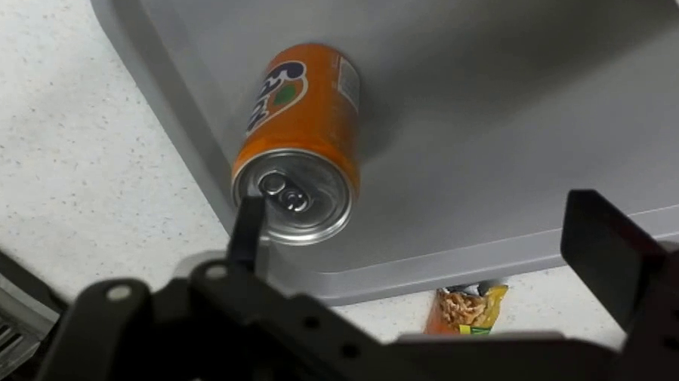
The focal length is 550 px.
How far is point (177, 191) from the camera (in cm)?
38.2
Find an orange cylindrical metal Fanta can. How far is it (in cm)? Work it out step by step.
Pixel: (304, 133)
Opposite edges: (247, 124), (357, 163)
Size in the image = sqrt((357 - 247)^2 + (163 - 124)^2) = 117 px
Actual size: about 5.3 cm
Depth = focal length * actual size / size in the image = 550 * 5.3 / 117 = 24.9 cm
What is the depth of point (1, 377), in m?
0.45
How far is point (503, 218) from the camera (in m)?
0.37
